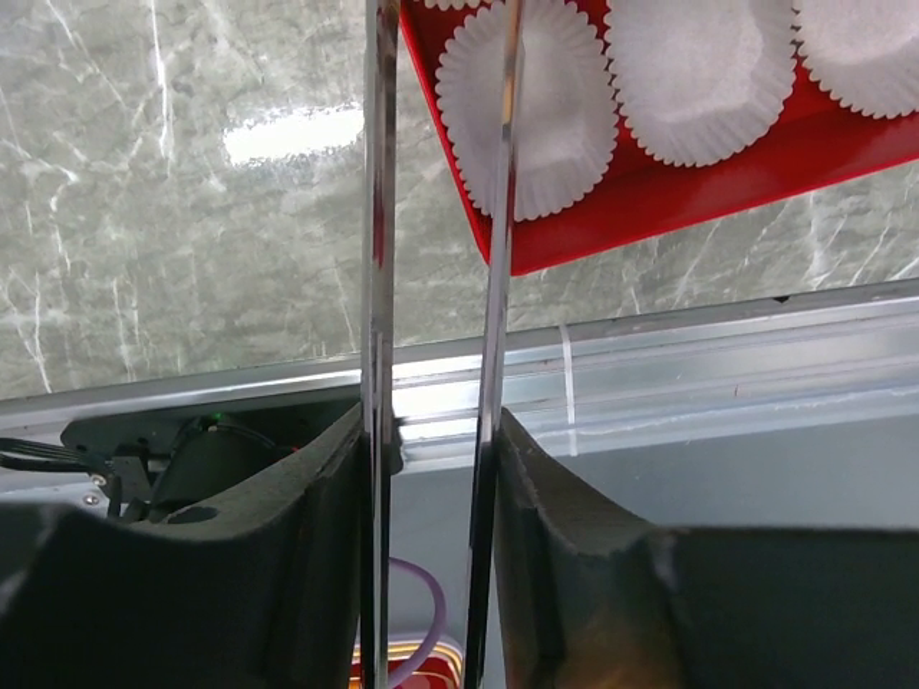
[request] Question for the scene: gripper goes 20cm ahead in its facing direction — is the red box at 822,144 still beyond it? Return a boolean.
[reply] false
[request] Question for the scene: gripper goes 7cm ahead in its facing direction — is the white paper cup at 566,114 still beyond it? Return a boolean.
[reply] true
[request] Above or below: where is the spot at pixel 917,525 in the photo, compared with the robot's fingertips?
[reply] below
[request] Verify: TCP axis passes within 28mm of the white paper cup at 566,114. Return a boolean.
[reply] false
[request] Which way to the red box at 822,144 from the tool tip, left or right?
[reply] right
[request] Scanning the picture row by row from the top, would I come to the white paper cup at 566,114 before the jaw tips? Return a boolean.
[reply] true
